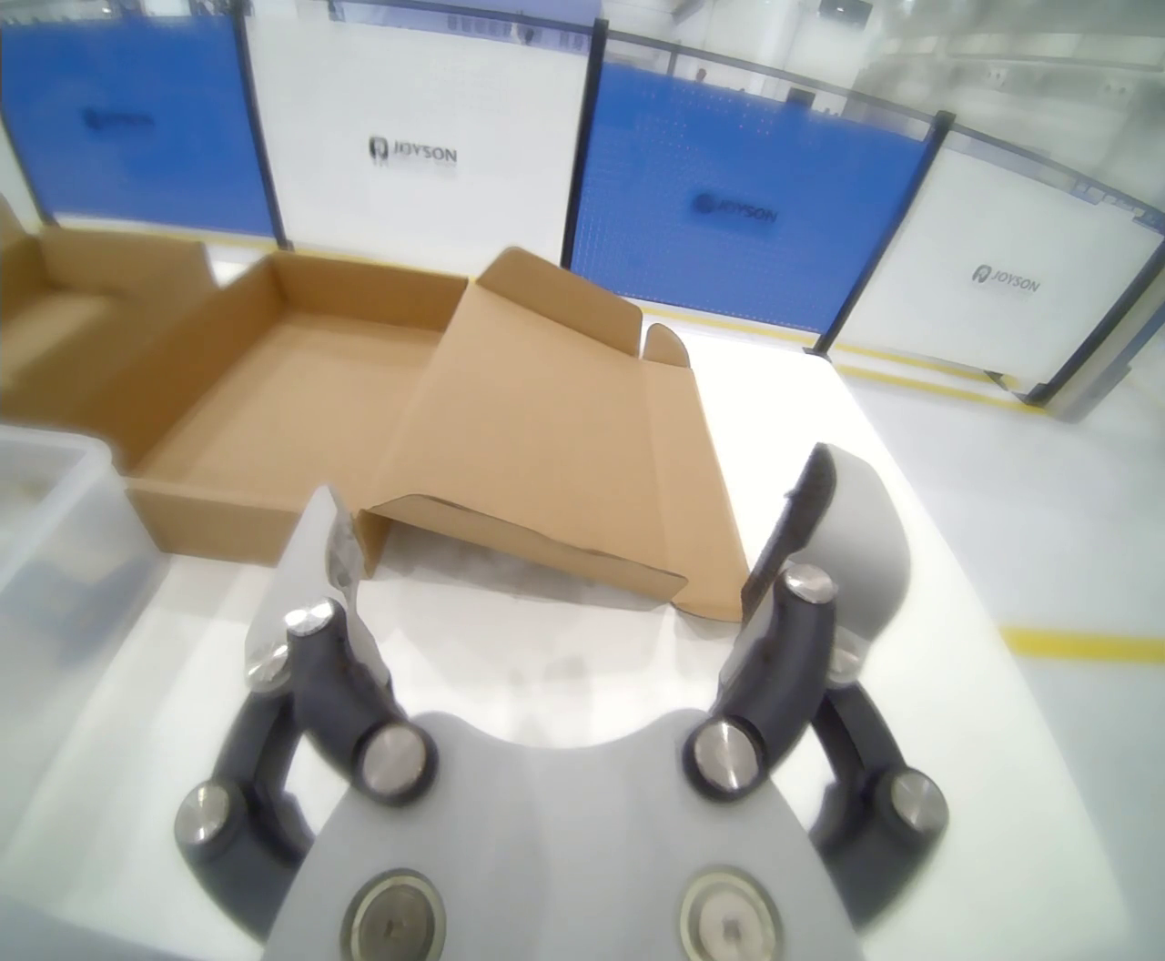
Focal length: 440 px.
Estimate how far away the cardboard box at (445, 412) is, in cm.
35.9
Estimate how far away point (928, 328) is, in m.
2.398
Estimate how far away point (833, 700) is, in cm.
7.1
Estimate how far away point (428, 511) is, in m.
0.235
